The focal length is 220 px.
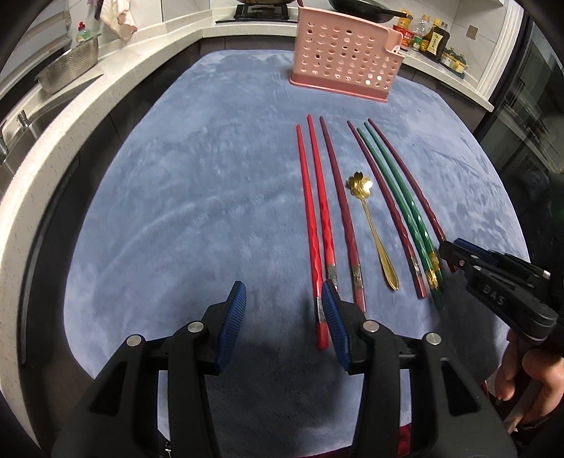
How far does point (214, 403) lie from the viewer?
0.114m

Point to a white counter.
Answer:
[73, 105]

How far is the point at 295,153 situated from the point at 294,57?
20.4 centimetres

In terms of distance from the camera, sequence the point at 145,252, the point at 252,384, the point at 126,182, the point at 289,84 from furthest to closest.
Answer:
the point at 289,84, the point at 126,182, the point at 145,252, the point at 252,384

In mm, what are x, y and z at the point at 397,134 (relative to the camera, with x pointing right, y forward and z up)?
(173, 273, 142)

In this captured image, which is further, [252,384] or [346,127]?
[346,127]

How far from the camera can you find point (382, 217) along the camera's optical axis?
0.653 feet

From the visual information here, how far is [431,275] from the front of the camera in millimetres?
168

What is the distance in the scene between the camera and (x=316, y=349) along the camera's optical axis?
0.459 ft

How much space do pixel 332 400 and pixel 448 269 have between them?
17.1 cm

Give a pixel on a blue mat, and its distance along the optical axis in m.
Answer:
[197,197], 0.191 m

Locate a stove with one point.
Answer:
(264, 12)

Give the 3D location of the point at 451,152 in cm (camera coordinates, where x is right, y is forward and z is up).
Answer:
(30.1, 28.1, 13.6)

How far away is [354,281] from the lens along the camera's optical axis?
16.3 cm

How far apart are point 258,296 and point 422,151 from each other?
30.4 centimetres

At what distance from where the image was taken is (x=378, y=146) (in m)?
0.251

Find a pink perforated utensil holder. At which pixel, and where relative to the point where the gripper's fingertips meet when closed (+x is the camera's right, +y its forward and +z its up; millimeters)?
[343,56], offset (97, 123, 307)

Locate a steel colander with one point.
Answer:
(71, 67)

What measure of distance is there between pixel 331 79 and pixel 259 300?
1.149 ft

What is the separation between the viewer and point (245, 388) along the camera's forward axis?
0.402ft

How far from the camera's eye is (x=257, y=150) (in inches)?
8.88

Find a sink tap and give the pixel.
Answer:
(25, 119)

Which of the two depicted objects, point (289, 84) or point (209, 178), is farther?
point (289, 84)
